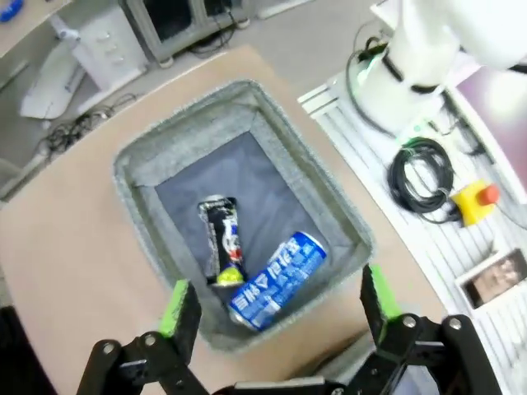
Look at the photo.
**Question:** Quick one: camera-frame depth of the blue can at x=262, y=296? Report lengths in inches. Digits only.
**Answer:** 13.0

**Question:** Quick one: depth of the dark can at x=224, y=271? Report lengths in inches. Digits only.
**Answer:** 13.3

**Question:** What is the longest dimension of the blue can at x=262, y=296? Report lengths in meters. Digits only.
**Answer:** 0.128

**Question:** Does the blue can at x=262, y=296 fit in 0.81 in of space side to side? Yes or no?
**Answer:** no

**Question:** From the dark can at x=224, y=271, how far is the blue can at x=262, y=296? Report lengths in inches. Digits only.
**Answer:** 2.1

